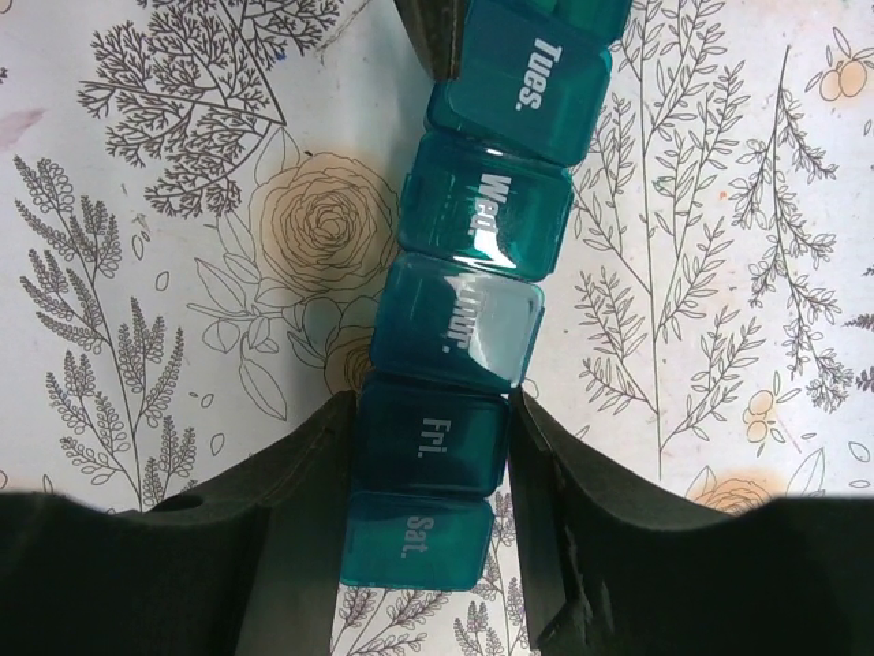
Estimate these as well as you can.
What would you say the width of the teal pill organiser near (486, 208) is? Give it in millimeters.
About 27 mm
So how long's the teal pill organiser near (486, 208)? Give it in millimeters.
About 40 mm
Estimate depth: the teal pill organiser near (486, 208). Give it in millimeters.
About 125 mm
